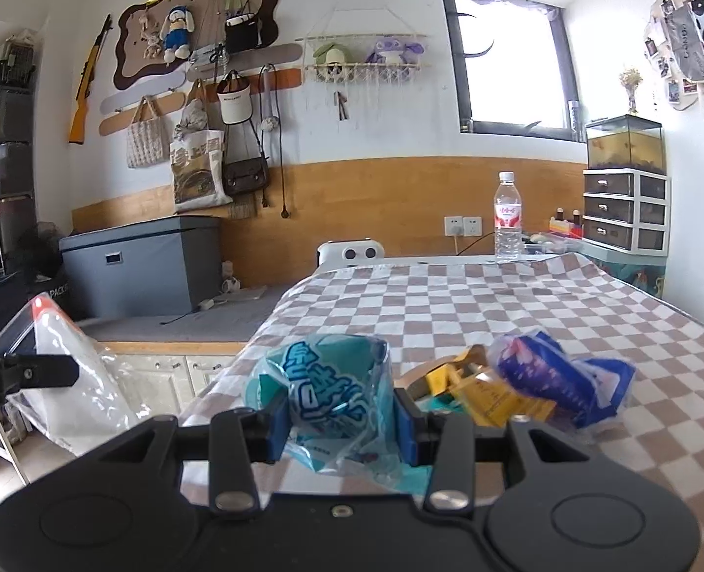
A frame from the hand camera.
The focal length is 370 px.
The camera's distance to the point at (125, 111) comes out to 150.6 cm.
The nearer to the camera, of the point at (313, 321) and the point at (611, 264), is the point at (313, 321).
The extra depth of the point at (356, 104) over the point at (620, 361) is 123.8 cm.
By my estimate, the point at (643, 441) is 19.4 cm from the camera.
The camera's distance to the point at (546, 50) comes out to 139.4 cm.
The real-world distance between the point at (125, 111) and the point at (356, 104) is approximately 122.1 cm.
